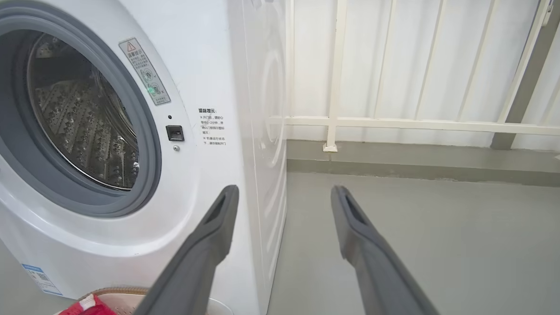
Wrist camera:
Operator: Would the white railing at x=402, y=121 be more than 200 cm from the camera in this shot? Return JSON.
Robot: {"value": false}
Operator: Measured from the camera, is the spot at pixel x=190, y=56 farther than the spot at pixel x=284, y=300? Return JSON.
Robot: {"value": false}
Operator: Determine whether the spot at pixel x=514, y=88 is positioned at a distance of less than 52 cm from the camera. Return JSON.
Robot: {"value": false}
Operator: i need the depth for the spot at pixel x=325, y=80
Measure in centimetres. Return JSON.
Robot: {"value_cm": 124.8}
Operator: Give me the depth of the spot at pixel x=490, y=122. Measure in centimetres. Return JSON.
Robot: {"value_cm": 114.4}
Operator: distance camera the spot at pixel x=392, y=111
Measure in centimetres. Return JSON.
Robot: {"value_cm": 124.5}
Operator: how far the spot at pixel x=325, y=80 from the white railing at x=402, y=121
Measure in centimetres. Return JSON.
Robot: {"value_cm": 43.7}
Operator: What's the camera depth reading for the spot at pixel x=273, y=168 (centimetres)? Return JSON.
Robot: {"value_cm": 54.7}
